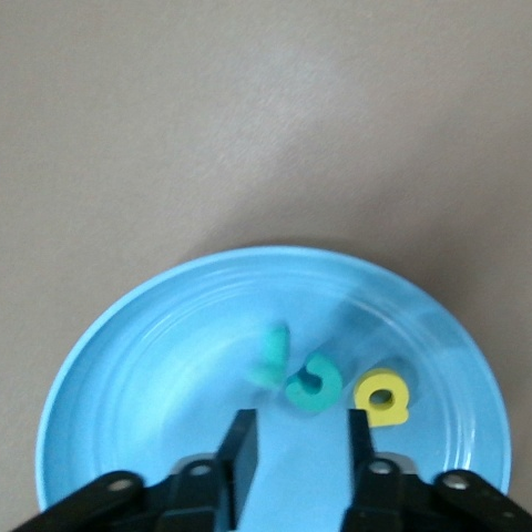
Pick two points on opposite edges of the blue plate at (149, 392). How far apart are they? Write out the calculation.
True size ≈ 18.0 cm
Edge pixels: (51, 389), (498, 389)
Size in pixels = 498 - 51 = 447 px
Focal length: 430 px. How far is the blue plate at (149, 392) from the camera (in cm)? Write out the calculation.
Depth = focal length × true size / size in pixels = 430 × 18.0 / 447 = 17.3 cm
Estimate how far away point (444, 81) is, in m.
0.179
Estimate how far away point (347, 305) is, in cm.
18.5
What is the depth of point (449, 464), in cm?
19.6
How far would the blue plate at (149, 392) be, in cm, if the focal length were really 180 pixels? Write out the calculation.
Depth = focal length × true size / size in pixels = 180 × 18.0 / 447 = 7.2 cm
